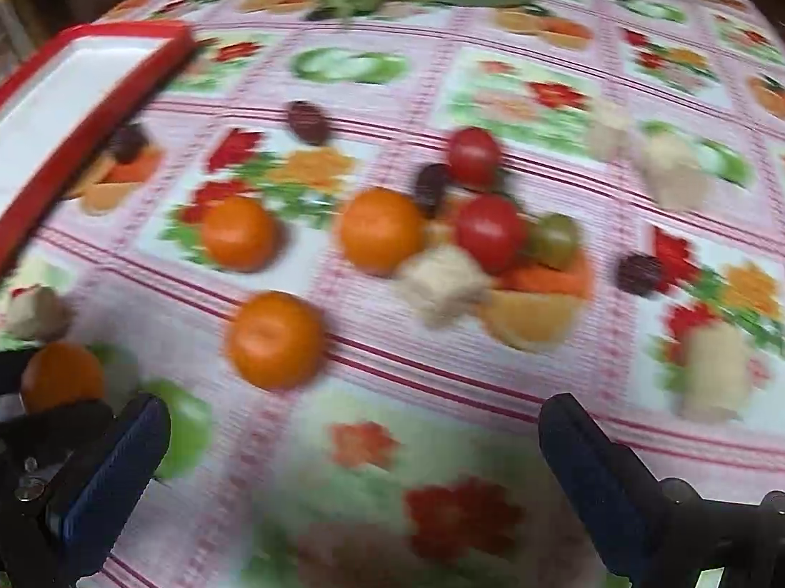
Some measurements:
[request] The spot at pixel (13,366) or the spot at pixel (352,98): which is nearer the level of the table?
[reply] It's the spot at pixel (352,98).
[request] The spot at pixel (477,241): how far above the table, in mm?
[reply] It's 21mm up.
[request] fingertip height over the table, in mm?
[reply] The drop is 30mm.
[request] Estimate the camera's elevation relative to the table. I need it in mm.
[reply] It's 158mm up.
